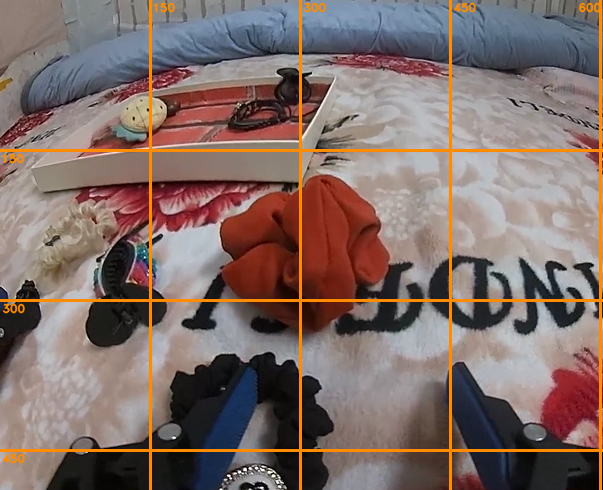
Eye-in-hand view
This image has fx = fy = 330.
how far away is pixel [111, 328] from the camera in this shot 14.1 centimeters
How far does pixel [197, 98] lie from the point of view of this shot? 44.5 centimeters
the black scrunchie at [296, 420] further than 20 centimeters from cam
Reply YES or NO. NO
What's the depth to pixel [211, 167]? 24.7 centimeters
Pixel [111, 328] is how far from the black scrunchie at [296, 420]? 10.6 centimeters
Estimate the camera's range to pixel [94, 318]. 13.7 centimeters
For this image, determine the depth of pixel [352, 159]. 27.3 centimeters
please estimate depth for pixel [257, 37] 72.8 centimeters
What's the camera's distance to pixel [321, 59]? 68.7 centimeters
